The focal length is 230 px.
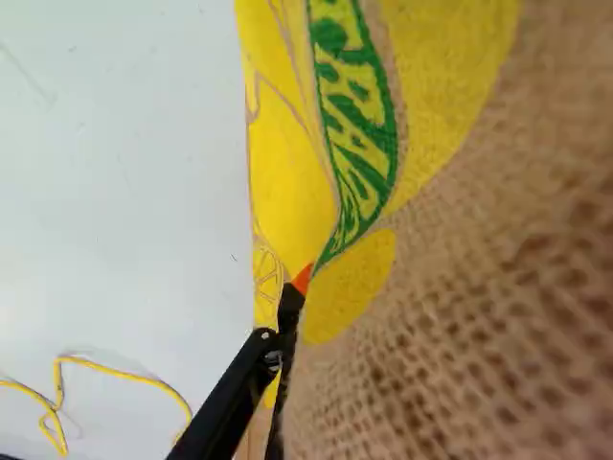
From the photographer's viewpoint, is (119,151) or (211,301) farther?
(211,301)

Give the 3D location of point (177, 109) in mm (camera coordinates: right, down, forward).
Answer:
(-160, -153, 265)

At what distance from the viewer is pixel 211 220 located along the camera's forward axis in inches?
13.31

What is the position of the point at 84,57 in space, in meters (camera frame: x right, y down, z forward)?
(-0.248, -0.197, 0.234)

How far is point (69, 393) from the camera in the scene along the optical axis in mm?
566

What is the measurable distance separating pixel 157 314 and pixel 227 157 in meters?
0.337

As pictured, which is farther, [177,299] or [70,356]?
[70,356]

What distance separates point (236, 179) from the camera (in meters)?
0.310

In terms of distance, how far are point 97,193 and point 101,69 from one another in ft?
0.506

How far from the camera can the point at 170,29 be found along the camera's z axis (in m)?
0.228

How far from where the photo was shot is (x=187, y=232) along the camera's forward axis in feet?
1.136

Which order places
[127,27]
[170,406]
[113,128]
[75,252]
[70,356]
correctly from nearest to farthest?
[127,27] < [113,128] < [75,252] < [70,356] < [170,406]

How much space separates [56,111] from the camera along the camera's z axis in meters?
0.257

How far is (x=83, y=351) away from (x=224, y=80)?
24.29 inches

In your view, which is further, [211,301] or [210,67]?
[211,301]

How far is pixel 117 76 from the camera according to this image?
9.65 inches

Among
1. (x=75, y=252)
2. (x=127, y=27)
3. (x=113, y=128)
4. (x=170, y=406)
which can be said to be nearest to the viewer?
(x=127, y=27)

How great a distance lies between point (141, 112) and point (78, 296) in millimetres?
359

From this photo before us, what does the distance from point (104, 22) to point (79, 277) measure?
0.375 m

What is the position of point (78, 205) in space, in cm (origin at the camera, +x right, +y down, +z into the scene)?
(-33.4, -5.0, 31.7)

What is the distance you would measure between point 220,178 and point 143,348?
42.7 cm

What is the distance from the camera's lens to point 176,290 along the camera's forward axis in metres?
0.403

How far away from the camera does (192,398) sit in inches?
23.27
